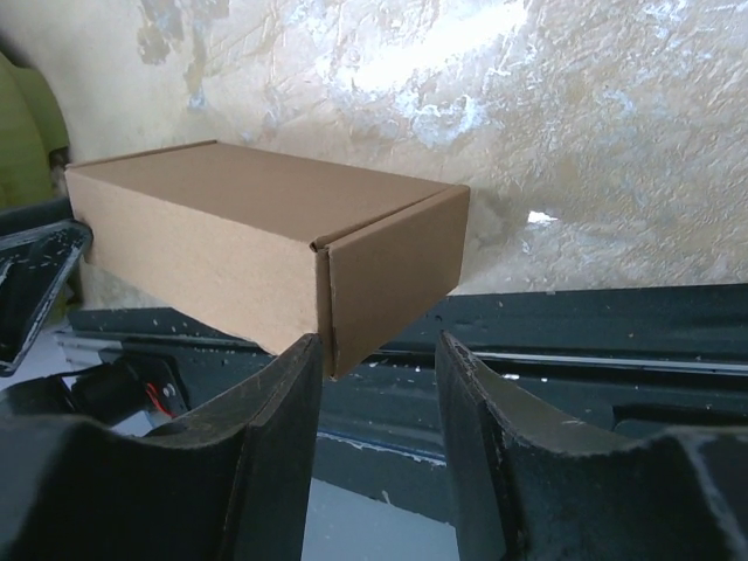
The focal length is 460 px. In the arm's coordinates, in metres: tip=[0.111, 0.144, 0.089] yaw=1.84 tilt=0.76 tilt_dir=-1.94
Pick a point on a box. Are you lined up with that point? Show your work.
Box: pixel (276, 248)
Going straight down, the gripper lands at: (491, 264)
Offset right in the picture: about -0.034 m
Offset up in the picture: about 0.028 m
Picture right, in the arm's axes = (cos(yaw), sin(yaw)) = (cos(1.84), sin(1.84)) = (-0.266, 0.964)
Picture up, in the arm's axes = (-sin(yaw), cos(yaw)) = (-0.964, -0.266)
Move = offset right * picture right + offset up * picture up = -0.034 * (-0.266, 0.964) + 0.028 * (-0.964, -0.266) = (-0.018, -0.040) m
Target = tip + move = (0.111, 0.144) + (-0.018, -0.040) = (0.093, 0.104) m
Length of the move = sqrt((-0.018)^2 + (-0.040)^2) = 0.044 m
Lined up (within 0.02 m)? 0.044 >= 0.02, so no
